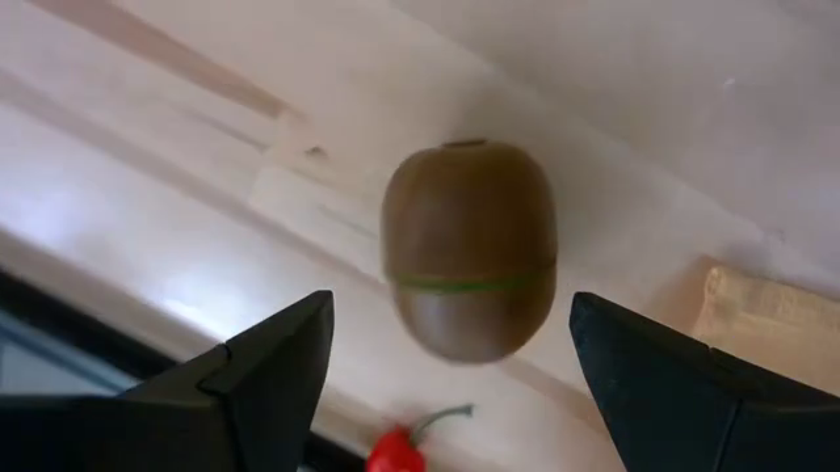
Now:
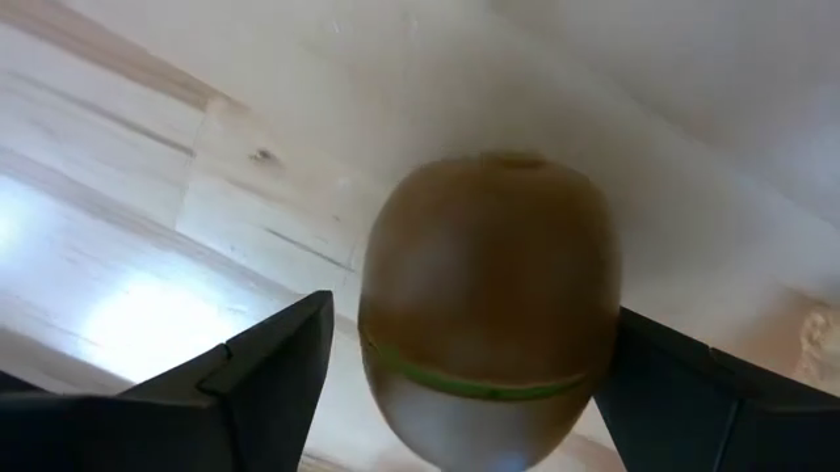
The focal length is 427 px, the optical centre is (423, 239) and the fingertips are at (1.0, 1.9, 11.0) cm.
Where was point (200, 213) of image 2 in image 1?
[268, 192]
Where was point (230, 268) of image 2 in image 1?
[291, 238]
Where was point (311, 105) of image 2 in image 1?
[350, 115]
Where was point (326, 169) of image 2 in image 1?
[359, 161]
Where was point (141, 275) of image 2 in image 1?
[222, 243]
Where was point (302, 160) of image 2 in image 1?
[343, 154]
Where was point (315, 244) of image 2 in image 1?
[351, 217]
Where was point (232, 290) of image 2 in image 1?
[294, 257]
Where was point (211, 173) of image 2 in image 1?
[278, 163]
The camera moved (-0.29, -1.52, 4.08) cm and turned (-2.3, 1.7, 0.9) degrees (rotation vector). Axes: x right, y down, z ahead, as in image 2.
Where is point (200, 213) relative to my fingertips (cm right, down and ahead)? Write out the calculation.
Same point in image 1: (268, 192)
Lens distortion: small
With the camera's turn undone = (268, 192) rotated by (2.3, -1.7, -0.9) degrees = (252, 177)
Parallax in x = 252 - 200 = 52 px
Pixels from centre = 252 - 423 = -171 px
Depth = (focal length * move right - pixels from centre * move ahead) / parallax = (427 * (-0.29) - (-171) * 4.08) / 52 = (-123.83 - (-697.68)) / 52 = 573.85 / 52 = 11.0 cm
Right of the camera = (x - centre x) * depth / focal length = (200 - 423) * 11.0 / 427 = -5.7 cm
Down from the camera = (y - centre y) * depth / focal length = (213 - 239) * 11.0 / 427 = -0.7 cm
Offset = (right, down, depth) - fingertips = (-5.7, -0.7, 11.0) - (1.0, 1.9, 11.0) = (-6.7, -2.6, 0.0) cm
Would closing now pinch that exact spot? no
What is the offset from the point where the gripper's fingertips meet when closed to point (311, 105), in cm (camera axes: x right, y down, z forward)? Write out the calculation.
Same point in image 1: (350, 115)
Lens distortion: small
With the camera's turn undone = (350, 115) rotated by (2.3, -1.7, -0.9) degrees = (334, 97)
Parallax in x = 334 - 311 = 23 px
Pixels from centre = 334 - 423 = -89 px
Depth = (focal length * move right - pixels from centre * move ahead) / parallax = (427 * (-0.29) - (-89) * 4.08) / 23 = (-123.83 - (-363.12)) / 23 = 239.29 / 23 = 10.4 cm
Right of the camera = (x - centre x) * depth / focal length = (311 - 423) * 10.4 / 427 = -2.7 cm
Down from the camera = (y - centre y) * depth / focal length = (105 - 239) * 10.4 / 427 = -3.3 cm
Offset = (right, down, depth) - fingertips = (-2.7, -3.3, 10.4) - (1.0, 1.9, 11.0) = (-3.7, -5.2, -0.6) cm
Would closing now pinch that exact spot? no
